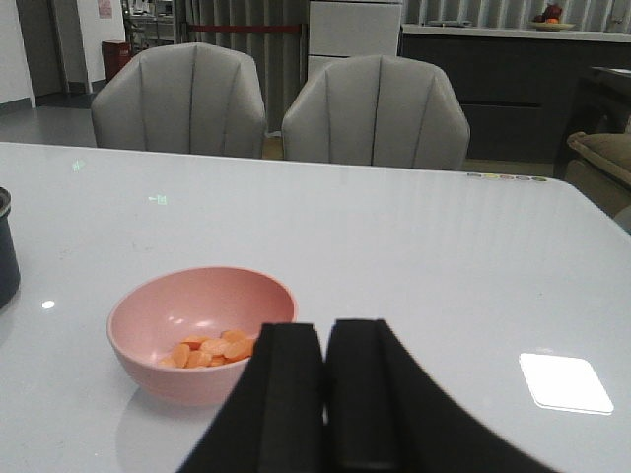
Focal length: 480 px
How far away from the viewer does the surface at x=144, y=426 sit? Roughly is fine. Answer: ~13 inches
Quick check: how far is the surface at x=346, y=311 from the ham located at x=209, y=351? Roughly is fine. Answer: ~6 inches
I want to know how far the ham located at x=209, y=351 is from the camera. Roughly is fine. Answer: ~15 inches
